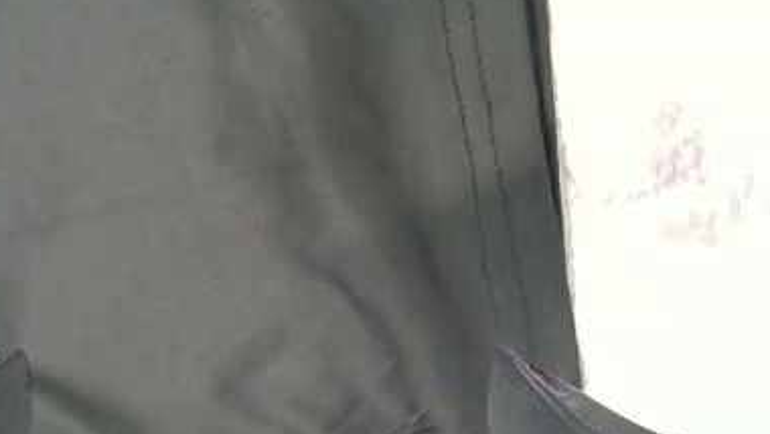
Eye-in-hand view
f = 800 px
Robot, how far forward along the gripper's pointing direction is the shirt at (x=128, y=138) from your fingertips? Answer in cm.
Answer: 9.2cm
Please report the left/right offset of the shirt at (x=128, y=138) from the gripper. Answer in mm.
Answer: Left: 39mm
